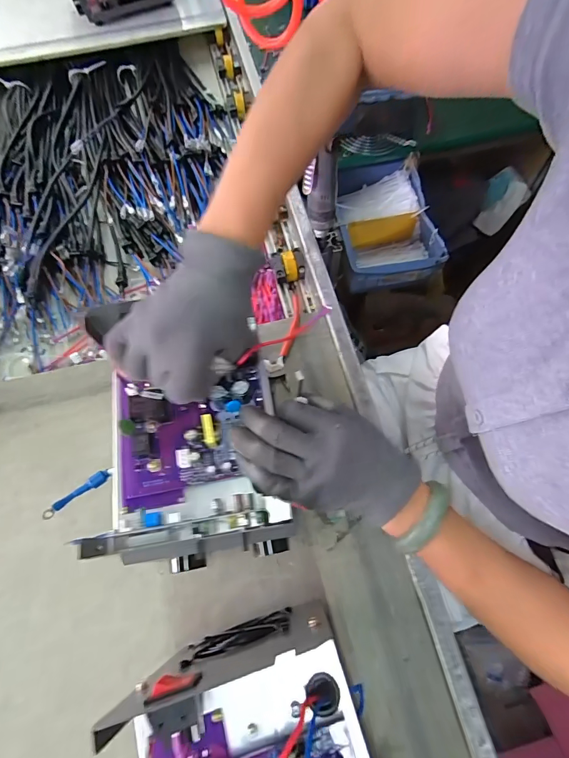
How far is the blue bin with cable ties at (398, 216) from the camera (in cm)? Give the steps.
Edges: (372, 166), (403, 286)
Actual span ≈ 22.5 cm
Span in the image = √((403 − 372)² + (286 − 166)²) = 124 px
Focal length ≈ 380 px
Distance = focal length × actual span / span in the image = 380 × 22.5 / 124 = 69.0 cm
